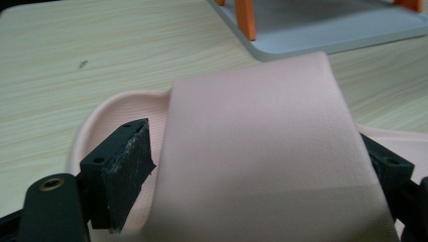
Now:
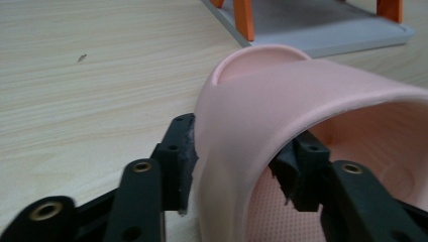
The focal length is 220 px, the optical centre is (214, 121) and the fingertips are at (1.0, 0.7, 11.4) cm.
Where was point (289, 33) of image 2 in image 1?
[293, 30]
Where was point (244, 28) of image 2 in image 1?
[246, 28]
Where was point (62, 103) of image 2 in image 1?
[61, 112]
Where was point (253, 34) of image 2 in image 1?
[255, 33]
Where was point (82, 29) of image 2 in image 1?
[84, 34]
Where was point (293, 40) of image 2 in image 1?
[296, 38]
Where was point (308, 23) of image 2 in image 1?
[315, 18]
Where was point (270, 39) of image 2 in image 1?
[272, 38]
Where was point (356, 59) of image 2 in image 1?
[369, 55]
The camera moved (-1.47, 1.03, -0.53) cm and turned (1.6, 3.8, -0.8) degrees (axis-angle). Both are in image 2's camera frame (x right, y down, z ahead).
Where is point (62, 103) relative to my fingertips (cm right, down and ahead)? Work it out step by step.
Match in image 1: (61, 112)
Lens distortion: small
Without the rotation = (61, 112) rotated by (-1.6, -3.8, 0.8) degrees = (39, 116)
Parallax in x = 39 - 62 = -23 px
Pixels from centre = 39 - 214 = -175 px
Depth = (focal length * move right - pixels from centre * move ahead) / parallax = (220 * (-1.47) - (-175) * (-0.53)) / (-23) = (-323.4 - 92.75) / (-23) = -416.15 / (-23) = 18.1 cm
Right of the camera = (x - centre x) * depth / focal length = (62 - 214) * 18.1 / 220 = -12.5 cm
Down from the camera = (y - centre y) * depth / focal length = (103 - 121) * 18.1 / 220 = -1.5 cm
Offset = (right, down, depth) - fingertips = (-12.5, -1.5, 18.1) - (1.0, 0.7, 11.4) = (-13.5, -2.2, 6.7) cm
Between the fingers? no
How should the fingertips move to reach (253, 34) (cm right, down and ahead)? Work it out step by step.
Match in image 1: (255, 33)
Lens distortion: small
Without the rotation = (255, 33) rotated by (-1.6, -3.8, 0.8) degrees = (241, 41)
Parallax in x = 241 - 253 = -12 px
Pixels from centre = 241 - 214 = 27 px
Depth = (focal length * move right - pixels from centre * move ahead) / parallax = (220 * (-1.47) - 27 * (-0.53)) / (-12) = (-323.4 - (-14.31)) / (-12) = -309.09 / (-12) = 25.8 cm
Right of the camera = (x - centre x) * depth / focal length = (253 - 214) * 25.8 / 220 = 4.6 cm
Down from the camera = (y - centre y) * depth / focal length = (34 - 121) * 25.8 / 220 = -10.2 cm
Offset = (right, down, depth) - fingertips = (4.6, -10.2, 25.8) - (1.0, 0.7, 11.4) = (3.6, -10.9, 14.4) cm
Between the fingers? no
